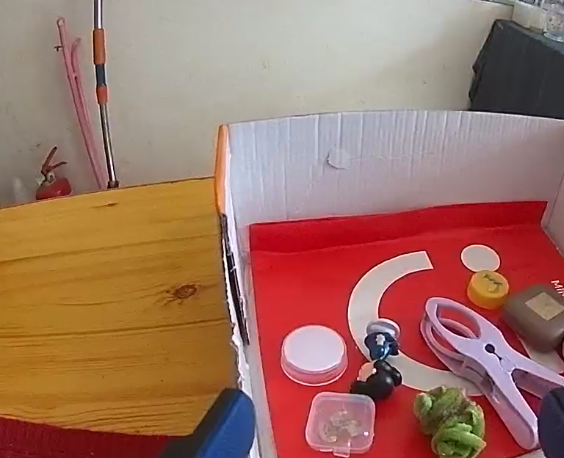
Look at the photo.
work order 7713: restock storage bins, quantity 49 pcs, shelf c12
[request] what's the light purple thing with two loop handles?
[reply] it's a big plastic clip, like a large clothespin.
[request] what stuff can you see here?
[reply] there's a cardboard box with a red bottom holding a big purple clip, a small clear case, a yellow cap, a white round lid and some green crinkly thing, next to a wooden table.
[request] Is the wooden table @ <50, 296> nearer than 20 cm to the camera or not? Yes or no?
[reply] no
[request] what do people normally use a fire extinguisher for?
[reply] it's for putting out small fires.
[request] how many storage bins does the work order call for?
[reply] 49 pcs
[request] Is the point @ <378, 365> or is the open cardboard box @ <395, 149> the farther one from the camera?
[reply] the open cardboard box
